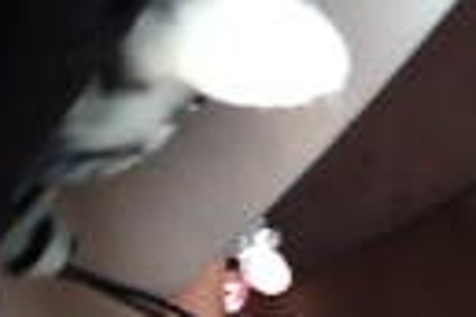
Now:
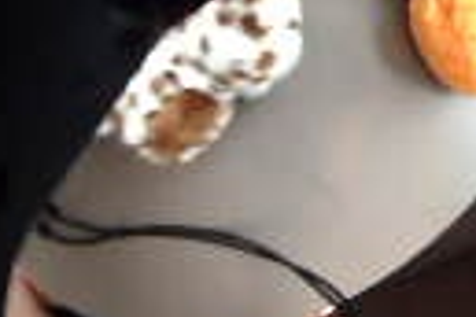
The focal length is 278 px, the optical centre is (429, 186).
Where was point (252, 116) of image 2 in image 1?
out of view
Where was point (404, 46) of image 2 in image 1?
out of view
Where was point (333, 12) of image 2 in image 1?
out of view
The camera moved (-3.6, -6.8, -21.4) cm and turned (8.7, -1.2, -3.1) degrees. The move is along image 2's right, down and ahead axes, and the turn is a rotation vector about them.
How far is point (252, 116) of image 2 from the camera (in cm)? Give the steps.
Same point in image 1: out of view, so can't triangulate
Estimated depth ≈ 21.2 cm
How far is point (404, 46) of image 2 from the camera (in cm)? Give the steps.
Same point in image 1: out of view, so can't triangulate
Estimated depth ≈ 24.5 cm
